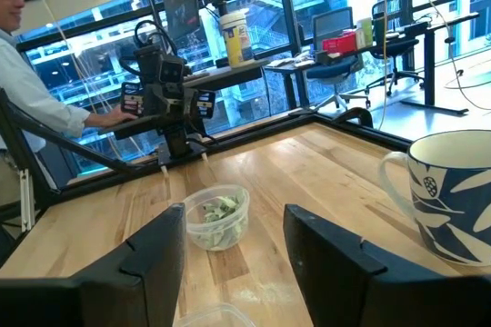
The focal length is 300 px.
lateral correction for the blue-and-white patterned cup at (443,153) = 21.6 cm right
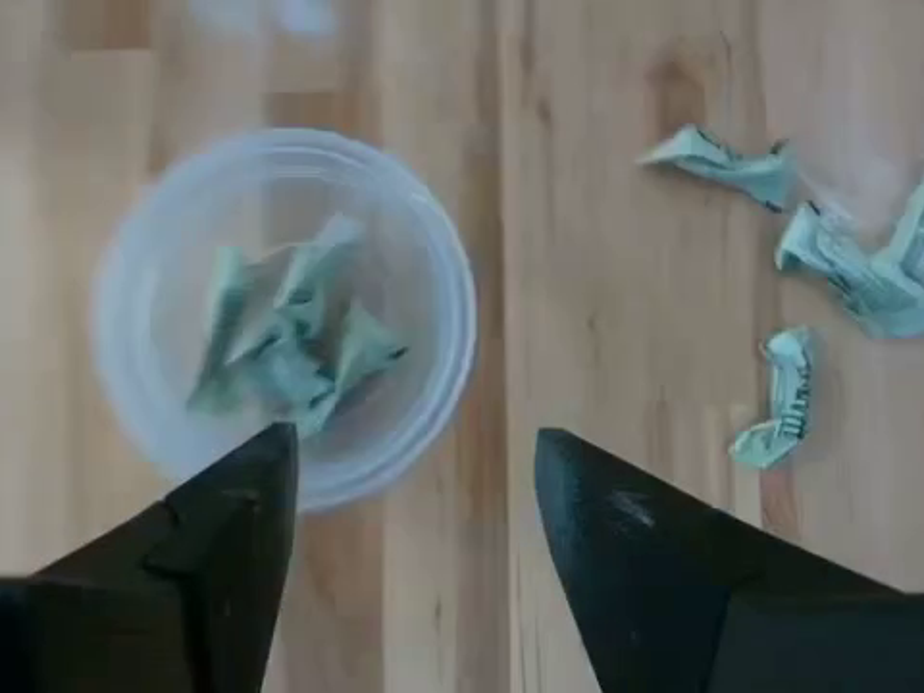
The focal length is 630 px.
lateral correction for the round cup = 5.4 cm left
